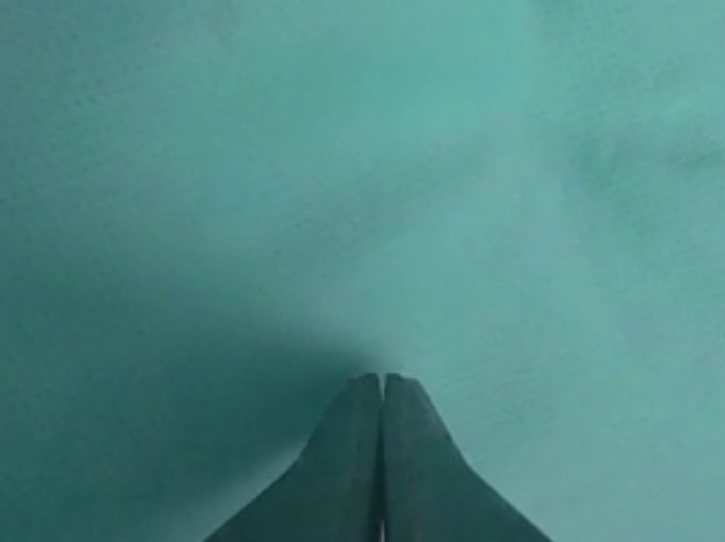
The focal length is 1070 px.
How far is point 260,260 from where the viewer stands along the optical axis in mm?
143

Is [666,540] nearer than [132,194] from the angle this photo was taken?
No

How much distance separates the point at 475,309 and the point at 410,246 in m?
0.016

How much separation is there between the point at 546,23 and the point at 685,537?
0.098 m

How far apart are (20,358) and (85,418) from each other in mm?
12

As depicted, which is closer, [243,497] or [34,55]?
[34,55]

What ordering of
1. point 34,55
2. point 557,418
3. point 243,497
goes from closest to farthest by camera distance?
1. point 34,55
2. point 243,497
3. point 557,418

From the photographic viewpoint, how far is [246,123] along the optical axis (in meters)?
0.138

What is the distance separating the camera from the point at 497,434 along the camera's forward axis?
0.168 meters

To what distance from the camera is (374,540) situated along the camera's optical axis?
0.096 metres

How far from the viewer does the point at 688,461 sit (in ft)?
0.610

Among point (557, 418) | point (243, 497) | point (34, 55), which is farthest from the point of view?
point (557, 418)

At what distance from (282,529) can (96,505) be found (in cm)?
6.1

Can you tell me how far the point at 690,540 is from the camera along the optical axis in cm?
19.3

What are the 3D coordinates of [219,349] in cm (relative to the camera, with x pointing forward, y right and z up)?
(14.5, -1.9, -1.1)

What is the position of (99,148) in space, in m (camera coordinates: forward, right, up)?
(0.133, -0.033, 0.015)

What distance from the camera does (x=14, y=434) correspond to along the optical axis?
0.138m

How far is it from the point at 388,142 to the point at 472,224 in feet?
0.063

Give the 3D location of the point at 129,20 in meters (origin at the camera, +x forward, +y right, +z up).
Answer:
(0.131, -0.028, 0.031)

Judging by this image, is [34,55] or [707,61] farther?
[707,61]

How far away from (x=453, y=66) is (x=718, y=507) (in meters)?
0.098

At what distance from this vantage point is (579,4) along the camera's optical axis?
0.159 meters

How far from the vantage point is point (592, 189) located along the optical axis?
0.168 metres
